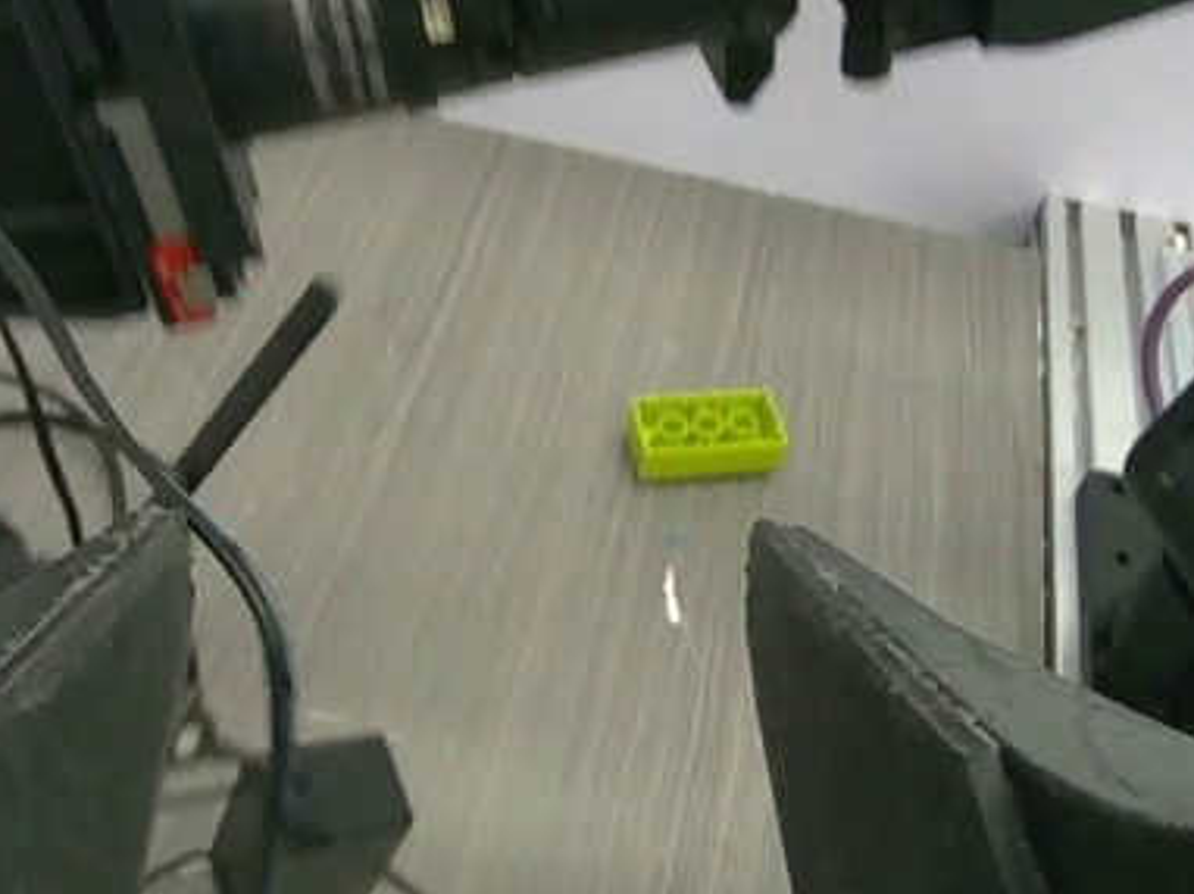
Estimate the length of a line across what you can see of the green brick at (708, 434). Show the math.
Actual size: about 6.9 cm
Edges: (629, 439), (785, 431)
Apparent size = sqrt((785 - 629)^2 + (439 - 431)^2) = 156 px
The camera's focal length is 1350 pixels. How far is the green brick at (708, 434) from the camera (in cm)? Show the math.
Distance = focal length * actual size / apparent size = 1350 * 6.9 / 156 = 59.7 cm
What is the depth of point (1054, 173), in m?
0.74
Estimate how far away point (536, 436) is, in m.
0.61
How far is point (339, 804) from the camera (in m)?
0.41
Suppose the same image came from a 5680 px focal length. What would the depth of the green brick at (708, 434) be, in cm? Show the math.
Distance = focal length * actual size / apparent size = 5680 * 6.9 / 156 = 251.2 cm
